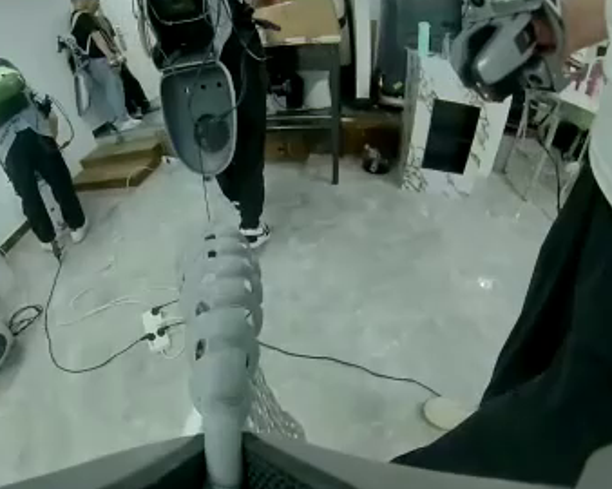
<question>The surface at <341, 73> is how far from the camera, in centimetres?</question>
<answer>222 centimetres</answer>
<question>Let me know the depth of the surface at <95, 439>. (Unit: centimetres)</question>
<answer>63 centimetres</answer>
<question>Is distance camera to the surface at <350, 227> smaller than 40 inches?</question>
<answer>no</answer>
